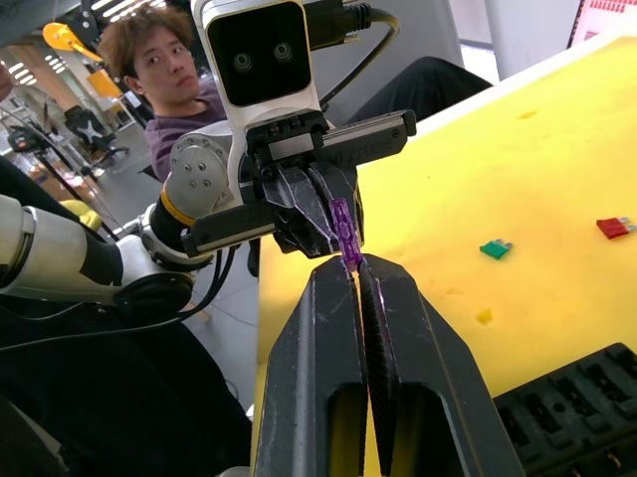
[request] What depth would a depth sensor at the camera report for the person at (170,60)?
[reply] about 87.3 cm
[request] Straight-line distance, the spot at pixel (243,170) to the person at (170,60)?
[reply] about 84.1 cm
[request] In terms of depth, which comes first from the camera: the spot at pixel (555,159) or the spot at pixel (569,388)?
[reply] the spot at pixel (569,388)
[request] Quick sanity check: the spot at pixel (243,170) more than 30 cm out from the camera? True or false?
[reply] false
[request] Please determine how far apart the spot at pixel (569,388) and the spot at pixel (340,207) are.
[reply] about 15.9 cm
